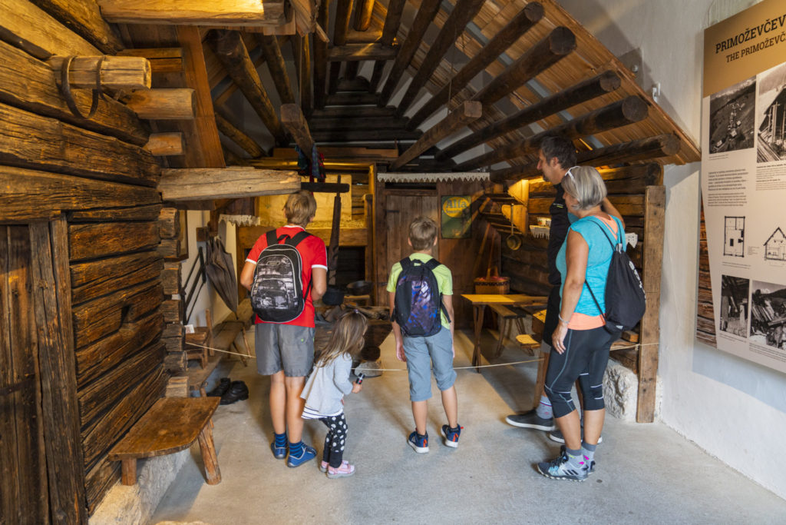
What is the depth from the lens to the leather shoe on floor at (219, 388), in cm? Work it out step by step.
Edge pixels: (228, 377), (210, 396)
Physical size parallel to the image plane ≈ 25.8 cm
Size in the image = sqrt((228 - 210)^2 + (396 - 377)^2) = 26 px
Focal length ≈ 490 px
Depth = focal length * physical size / size in the image = 490 * 25.8 / 26 = 486.2 cm
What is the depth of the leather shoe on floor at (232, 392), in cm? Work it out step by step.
Edge pixels: (220, 396), (248, 396)
Physical size parallel to the image plane ≈ 27.3 cm
Size in the image = 248 - 220 = 28 px
Depth = focal length * physical size / size in the image = 490 * 27.3 / 28 = 477.8 cm
